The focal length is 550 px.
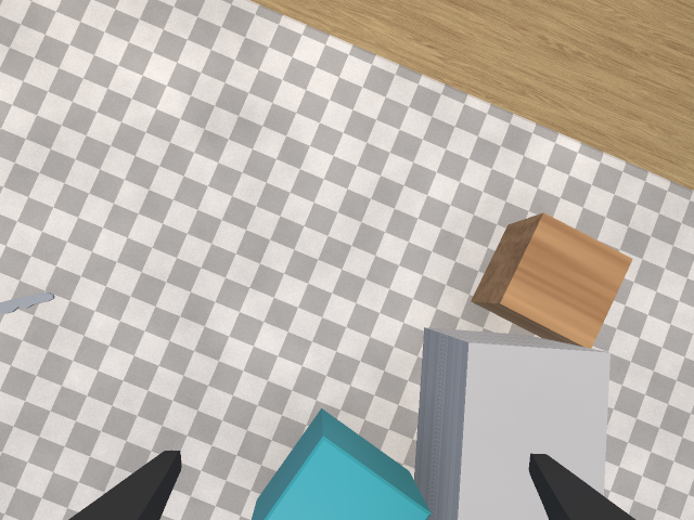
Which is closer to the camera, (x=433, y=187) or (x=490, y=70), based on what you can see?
(x=433, y=187)

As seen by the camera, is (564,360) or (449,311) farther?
(449,311)

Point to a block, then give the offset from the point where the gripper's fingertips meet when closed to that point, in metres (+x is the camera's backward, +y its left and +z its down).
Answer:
(505, 420), offset (-0.037, -0.055, -0.001)

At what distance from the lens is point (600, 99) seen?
1248 mm

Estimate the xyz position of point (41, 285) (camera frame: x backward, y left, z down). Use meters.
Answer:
(-0.270, 0.150, 0.013)

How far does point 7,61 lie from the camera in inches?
10.81

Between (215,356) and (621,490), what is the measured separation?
0.218m

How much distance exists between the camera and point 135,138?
0.276 m

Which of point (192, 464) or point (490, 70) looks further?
point (490, 70)

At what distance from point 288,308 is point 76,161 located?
0.423ft

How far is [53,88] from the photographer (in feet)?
0.903

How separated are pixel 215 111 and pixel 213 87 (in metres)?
0.012

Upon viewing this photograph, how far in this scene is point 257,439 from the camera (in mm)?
272

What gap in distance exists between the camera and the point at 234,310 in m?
0.275

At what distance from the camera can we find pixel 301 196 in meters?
0.280

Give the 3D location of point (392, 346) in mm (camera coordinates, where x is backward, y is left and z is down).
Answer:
(-278, -23, 44)

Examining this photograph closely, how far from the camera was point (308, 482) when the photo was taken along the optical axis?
219mm

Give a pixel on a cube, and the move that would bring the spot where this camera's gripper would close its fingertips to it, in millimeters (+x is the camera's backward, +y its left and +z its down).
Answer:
[339,480], offset (-58, 5, 29)

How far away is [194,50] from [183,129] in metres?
0.042
